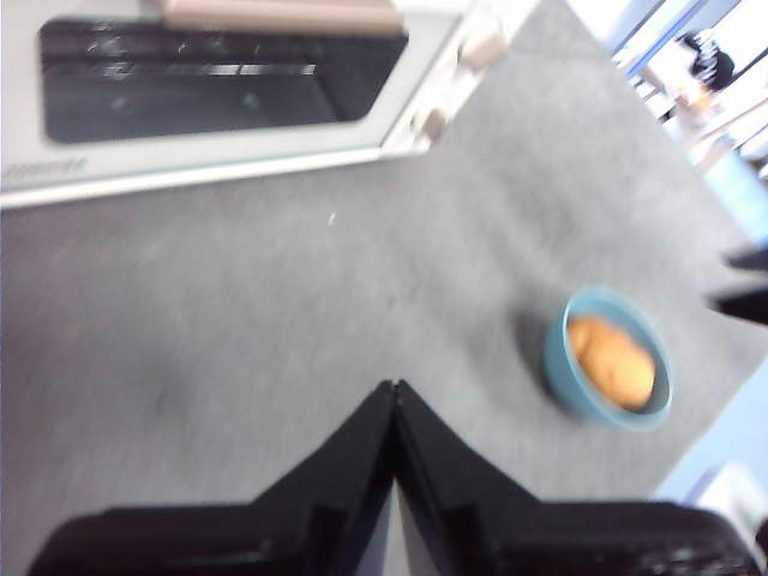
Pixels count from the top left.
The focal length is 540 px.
Along the gripper's pointing direction, the smooth orange-brown oval potato near (617, 365) lies ahead of the fingertips by 305 mm.
In the left-right direction, the smooth orange-brown oval potato near (617, 365) is displaced from the claw by 188 mm to the right.
The blue bowl near (571, 387) lies roughly 359 mm from the fingertips.
